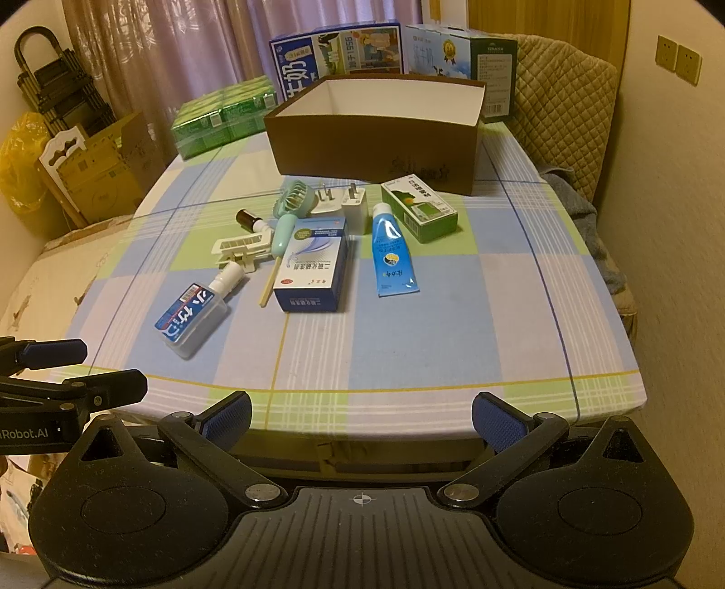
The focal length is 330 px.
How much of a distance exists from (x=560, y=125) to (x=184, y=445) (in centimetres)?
103.9

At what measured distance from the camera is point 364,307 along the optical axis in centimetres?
36.9

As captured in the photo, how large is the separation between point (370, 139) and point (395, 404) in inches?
14.58

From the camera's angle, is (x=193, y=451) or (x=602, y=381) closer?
(x=193, y=451)

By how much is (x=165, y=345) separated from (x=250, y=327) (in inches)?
4.71

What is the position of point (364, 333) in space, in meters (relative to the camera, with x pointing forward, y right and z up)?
(0.349, 0.003, -0.021)

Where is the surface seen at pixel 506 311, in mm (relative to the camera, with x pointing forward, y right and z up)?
(344, 157, 2)

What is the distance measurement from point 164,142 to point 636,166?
2236 millimetres

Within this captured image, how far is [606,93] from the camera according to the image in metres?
0.604

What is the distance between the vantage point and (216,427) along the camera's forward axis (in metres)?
0.097

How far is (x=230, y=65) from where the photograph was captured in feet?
4.190

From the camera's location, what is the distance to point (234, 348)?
357 mm

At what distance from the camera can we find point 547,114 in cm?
70.5

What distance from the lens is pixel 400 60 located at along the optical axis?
1.881ft

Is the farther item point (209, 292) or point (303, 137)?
point (303, 137)

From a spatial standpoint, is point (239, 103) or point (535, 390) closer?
point (535, 390)

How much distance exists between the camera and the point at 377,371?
32.2cm

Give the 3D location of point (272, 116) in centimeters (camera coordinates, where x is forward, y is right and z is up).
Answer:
(49.2, -15.2, 33.4)

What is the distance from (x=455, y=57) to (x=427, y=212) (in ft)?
1.387

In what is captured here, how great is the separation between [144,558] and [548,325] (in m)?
0.375

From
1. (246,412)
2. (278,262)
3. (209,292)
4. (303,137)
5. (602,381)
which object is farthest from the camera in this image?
(303,137)

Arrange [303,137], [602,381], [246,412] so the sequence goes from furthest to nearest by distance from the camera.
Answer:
1. [303,137]
2. [602,381]
3. [246,412]

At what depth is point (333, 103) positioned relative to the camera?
0.649m
